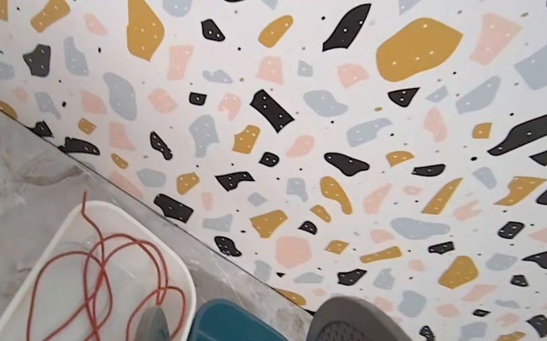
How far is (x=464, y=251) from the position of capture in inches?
25.92

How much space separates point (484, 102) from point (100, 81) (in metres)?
0.385

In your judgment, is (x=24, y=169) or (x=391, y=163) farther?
(x=391, y=163)

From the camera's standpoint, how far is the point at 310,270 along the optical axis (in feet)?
2.285

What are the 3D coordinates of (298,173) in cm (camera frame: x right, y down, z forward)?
(2.4, 0.6, 58.0)

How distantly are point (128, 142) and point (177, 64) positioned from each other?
121mm

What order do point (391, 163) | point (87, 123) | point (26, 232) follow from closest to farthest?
point (26, 232) → point (87, 123) → point (391, 163)

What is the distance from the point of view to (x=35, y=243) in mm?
437

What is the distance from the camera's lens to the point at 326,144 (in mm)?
552

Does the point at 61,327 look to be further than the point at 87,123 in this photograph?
No

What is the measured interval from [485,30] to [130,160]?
0.375 m

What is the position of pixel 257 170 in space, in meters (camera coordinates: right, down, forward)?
(-0.024, 0.002, 0.578)

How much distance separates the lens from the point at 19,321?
14.77 inches

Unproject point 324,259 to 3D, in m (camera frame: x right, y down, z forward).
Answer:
(0.064, 0.119, 0.678)

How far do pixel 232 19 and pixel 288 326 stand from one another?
41.3 centimetres

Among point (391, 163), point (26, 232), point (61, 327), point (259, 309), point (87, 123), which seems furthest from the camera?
point (259, 309)

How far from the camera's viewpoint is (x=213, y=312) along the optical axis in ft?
1.680

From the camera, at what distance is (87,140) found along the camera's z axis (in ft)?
1.782

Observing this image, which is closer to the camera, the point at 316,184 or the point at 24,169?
the point at 24,169

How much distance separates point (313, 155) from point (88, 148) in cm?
27.3

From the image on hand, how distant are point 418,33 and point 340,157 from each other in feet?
0.470

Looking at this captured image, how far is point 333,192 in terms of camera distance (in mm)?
599

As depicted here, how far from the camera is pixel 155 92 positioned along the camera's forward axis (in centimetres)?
50.3
